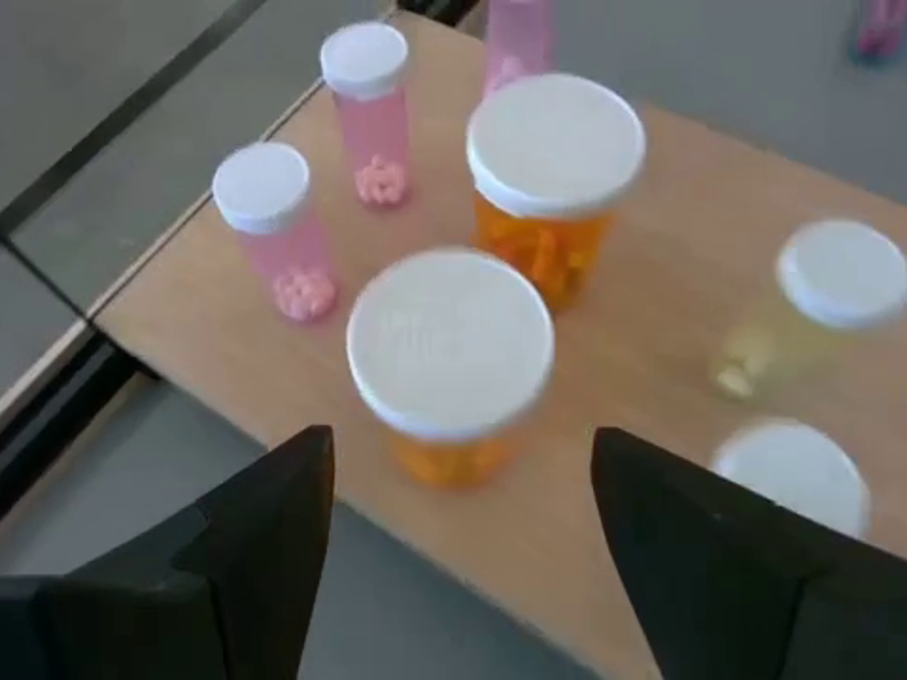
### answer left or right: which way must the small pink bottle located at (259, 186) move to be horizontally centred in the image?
right

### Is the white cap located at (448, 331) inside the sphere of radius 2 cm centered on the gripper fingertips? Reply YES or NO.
NO

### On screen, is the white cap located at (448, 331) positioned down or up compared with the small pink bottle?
down

